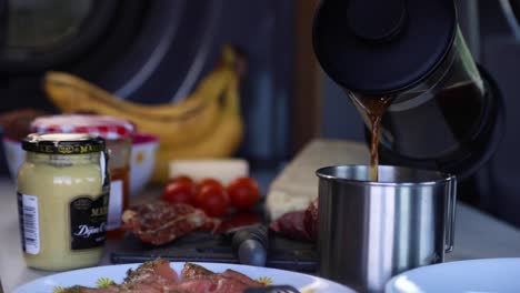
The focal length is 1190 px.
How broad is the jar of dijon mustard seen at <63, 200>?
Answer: 64 millimeters
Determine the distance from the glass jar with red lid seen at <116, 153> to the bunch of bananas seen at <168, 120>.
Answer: 371 millimeters
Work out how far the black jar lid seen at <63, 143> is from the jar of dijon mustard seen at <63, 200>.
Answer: 40 millimeters
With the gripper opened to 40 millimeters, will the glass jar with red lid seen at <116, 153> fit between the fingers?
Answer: No
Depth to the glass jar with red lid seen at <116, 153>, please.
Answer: 960 millimeters
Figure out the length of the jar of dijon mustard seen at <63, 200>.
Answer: 97 millimeters
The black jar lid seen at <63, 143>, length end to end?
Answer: 57 millimeters
